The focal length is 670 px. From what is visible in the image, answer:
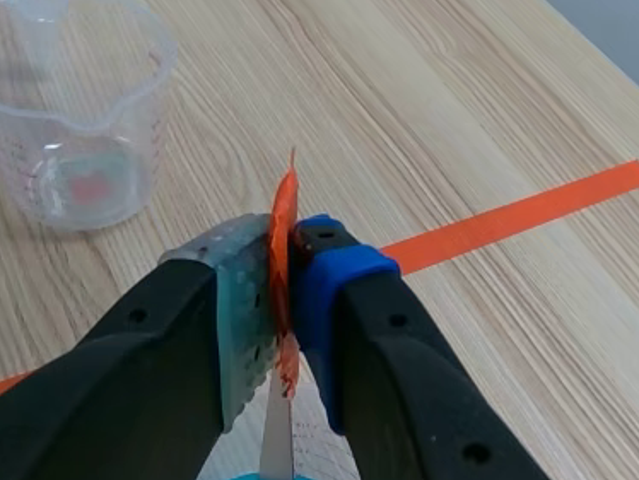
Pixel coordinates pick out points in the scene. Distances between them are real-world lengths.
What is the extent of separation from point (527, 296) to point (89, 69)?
25.8 centimetres

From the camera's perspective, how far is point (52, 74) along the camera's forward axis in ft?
1.15

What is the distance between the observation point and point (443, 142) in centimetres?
41.7

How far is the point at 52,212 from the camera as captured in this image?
31.8 cm

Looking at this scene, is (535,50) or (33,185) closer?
(33,185)

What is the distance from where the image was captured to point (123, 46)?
0.33 m

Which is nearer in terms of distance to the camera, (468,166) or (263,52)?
(468,166)

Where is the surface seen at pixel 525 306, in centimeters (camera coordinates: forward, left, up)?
(35.1, -10.9, -3.5)

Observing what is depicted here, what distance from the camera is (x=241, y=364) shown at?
115 mm

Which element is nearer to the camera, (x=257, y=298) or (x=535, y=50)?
(x=257, y=298)

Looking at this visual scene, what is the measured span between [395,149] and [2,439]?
359 millimetres

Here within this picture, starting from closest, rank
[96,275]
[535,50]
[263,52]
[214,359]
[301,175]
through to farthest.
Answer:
[214,359] → [96,275] → [301,175] → [263,52] → [535,50]

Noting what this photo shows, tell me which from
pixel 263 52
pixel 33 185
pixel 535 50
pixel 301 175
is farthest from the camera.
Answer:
pixel 535 50

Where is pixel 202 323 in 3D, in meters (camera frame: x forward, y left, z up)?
(0.098, 0.017, -0.012)

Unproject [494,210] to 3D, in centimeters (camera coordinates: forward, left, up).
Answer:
(38.9, -10.3, 1.7)

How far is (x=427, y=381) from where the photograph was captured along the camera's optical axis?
7.6 centimetres

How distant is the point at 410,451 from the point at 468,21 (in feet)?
1.59

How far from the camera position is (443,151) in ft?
1.35

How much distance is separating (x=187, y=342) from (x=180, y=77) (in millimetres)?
352

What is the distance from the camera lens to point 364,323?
90mm

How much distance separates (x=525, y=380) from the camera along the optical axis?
1.063 feet

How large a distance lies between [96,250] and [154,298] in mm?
255

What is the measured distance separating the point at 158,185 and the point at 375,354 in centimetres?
29.9
